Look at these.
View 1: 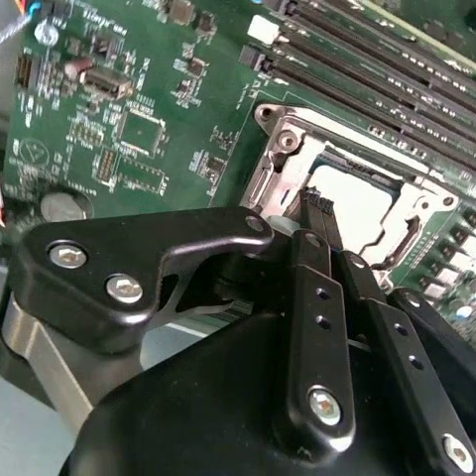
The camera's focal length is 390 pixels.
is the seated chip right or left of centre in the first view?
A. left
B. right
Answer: A
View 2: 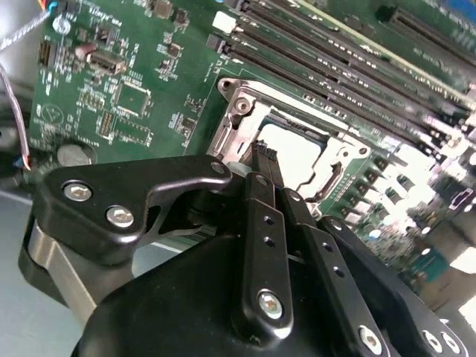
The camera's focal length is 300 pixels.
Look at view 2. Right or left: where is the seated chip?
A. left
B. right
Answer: A
